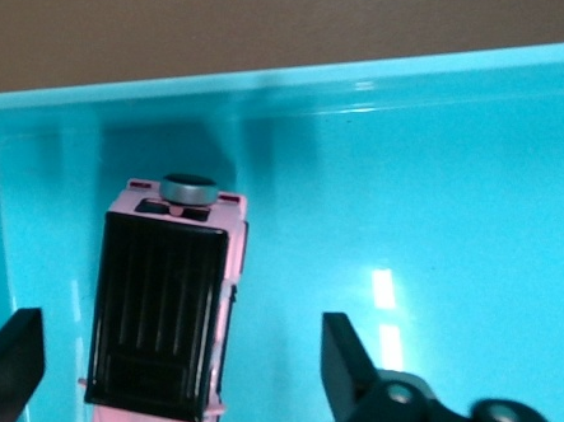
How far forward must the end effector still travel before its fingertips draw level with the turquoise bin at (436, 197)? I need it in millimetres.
42 millimetres
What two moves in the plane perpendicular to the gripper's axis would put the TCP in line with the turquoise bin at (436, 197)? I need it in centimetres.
10.0 centimetres to the right and 3.4 centimetres up
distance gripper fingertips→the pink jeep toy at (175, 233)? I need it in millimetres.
32 millimetres
